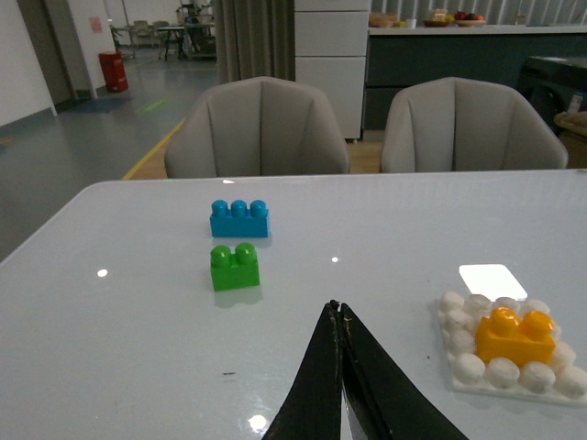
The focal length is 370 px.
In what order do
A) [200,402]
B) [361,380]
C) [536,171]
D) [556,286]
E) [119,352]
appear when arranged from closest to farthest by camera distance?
[361,380], [200,402], [119,352], [556,286], [536,171]

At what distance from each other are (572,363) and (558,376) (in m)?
0.025

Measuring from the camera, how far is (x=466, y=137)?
950mm

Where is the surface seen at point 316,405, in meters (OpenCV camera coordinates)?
(0.004, 0.032, 0.064)

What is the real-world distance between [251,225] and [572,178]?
28.90 inches

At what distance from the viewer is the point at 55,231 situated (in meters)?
0.668

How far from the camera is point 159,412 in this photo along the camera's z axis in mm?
353

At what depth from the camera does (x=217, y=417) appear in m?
0.346

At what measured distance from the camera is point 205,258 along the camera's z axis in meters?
0.574

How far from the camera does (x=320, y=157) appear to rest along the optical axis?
93.1 cm

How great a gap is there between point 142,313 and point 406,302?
0.344 m

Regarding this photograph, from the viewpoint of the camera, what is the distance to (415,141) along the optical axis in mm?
941

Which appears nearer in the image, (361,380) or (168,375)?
(361,380)

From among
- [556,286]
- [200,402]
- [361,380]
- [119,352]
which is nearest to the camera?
[361,380]

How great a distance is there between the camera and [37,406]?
365mm

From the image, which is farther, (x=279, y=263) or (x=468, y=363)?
(x=279, y=263)

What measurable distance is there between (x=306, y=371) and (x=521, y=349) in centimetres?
37.4

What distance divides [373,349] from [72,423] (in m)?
0.390

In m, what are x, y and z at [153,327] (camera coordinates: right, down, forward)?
(-0.172, 0.127, 0.450)

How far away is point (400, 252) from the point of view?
22.76 inches

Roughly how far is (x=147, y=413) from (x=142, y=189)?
0.574 m

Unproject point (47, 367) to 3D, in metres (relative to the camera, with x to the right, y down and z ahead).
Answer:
(-0.276, 0.159, 0.407)

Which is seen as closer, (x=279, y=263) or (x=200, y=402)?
(x=200, y=402)
